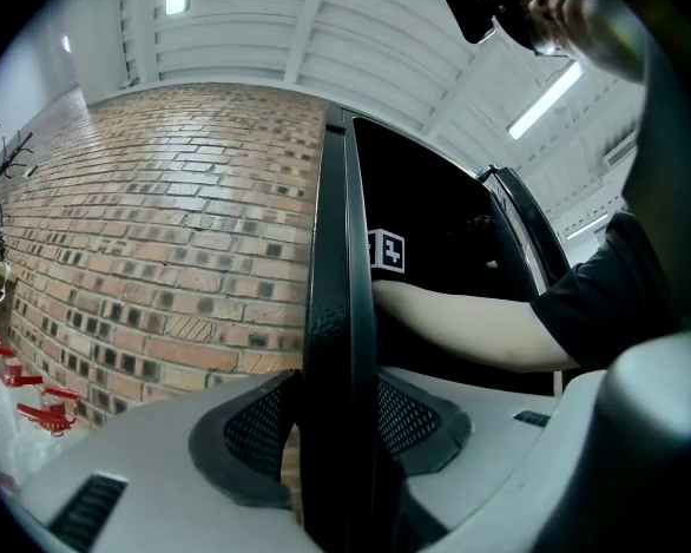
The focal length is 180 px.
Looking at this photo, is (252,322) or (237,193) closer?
(252,322)

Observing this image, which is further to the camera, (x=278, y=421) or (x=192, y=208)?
(x=192, y=208)

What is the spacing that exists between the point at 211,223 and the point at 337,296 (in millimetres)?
520

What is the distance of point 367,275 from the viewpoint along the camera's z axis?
0.11 meters

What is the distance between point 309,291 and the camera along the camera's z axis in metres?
0.10

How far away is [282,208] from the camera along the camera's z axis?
52.1cm

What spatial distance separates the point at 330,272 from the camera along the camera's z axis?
0.10 metres

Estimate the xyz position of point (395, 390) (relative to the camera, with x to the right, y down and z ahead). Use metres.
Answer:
(0.024, 0.054, 0.075)

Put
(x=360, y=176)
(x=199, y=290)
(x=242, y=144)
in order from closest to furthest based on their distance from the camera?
(x=360, y=176), (x=199, y=290), (x=242, y=144)

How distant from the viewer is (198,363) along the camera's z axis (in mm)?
300

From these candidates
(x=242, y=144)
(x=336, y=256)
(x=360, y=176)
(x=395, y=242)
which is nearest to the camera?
(x=336, y=256)

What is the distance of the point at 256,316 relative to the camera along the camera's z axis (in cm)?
38.9

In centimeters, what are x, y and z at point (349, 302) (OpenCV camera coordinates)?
(0.2, 1.5, 10.1)

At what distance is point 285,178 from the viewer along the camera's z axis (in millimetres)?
571

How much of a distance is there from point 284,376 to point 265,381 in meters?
0.01

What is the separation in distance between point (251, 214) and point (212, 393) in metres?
0.53

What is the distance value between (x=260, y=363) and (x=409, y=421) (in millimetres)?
391

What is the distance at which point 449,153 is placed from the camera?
1.76m

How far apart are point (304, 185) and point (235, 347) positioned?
555mm

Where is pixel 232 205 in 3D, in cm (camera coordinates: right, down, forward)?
(-34.1, -21.7, 46.3)

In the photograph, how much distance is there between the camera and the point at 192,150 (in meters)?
0.48

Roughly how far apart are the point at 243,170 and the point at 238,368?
62.9 centimetres
